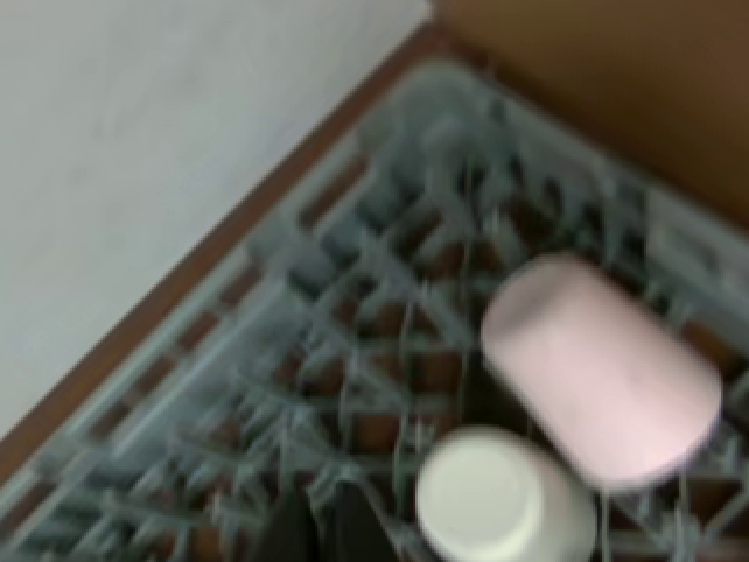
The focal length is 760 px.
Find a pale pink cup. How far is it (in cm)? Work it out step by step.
Position in the image: (617, 388)
Edges: (497, 295), (689, 458)
Apparent size = √((689 - 497)² + (458 - 295)²) = 252 px
Actual size ≈ 10.3 cm
Distance from the camera = focal length × actual size / apparent size = 760 × 10.3 / 252 = 31.1 cm
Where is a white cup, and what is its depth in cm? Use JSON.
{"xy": [507, 516], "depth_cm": 32.8}
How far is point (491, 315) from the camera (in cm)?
34.2
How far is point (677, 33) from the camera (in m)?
0.363
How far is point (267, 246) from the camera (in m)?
0.473
